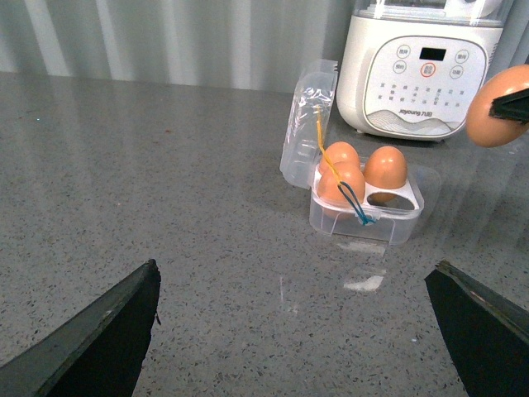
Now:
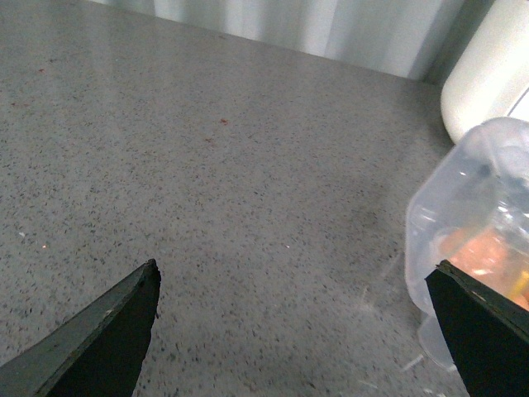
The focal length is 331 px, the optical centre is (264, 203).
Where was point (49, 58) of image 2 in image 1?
[26, 110]
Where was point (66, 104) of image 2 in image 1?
[42, 134]
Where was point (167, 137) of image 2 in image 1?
[123, 144]
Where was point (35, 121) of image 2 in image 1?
[18, 145]
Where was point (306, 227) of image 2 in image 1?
[230, 178]
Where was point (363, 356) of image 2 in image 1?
[267, 233]
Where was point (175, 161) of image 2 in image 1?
[130, 155]
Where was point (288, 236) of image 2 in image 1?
[216, 184]
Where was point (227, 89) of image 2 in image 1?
[171, 114]
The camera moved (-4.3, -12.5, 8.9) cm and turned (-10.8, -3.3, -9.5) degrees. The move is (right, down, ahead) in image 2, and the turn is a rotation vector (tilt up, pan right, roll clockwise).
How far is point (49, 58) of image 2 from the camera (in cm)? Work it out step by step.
In image 1: (26, 110)
Lens distortion: small
With the camera's turn undone = (26, 110) rotated by (10.8, 3.3, 9.5) degrees = (60, 4)
Parallax in y = 4 − 58 = -54 px
Pixels from centre = 4 − 203 = -199 px
Depth = (focal length × move down − pixels from centre × move ahead) ÷ parallax = (331 × (-12.5) − (-199) × 8.9) ÷ (-54) = (-4137.5 − (-1771.1)) ÷ (-54) = -2366.4 ÷ (-54) = 43.8 cm
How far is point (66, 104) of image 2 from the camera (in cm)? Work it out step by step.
In image 1: (42, 134)
Lens distortion: small
With the camera's turn undone = (42, 134) rotated by (10.8, 3.3, 9.5) degrees = (74, 33)
Parallax in y = 33 − 104 = -71 px
Pixels from centre = 33 − 203 = -170 px
Depth = (focal length × move down − pixels from centre × move ahead) ÷ parallax = (331 × (-12.5) − (-170) × 8.9) ÷ (-71) = (-4137.5 − (-1513)) ÷ (-71) = -2624.5 ÷ (-71) = 37.0 cm
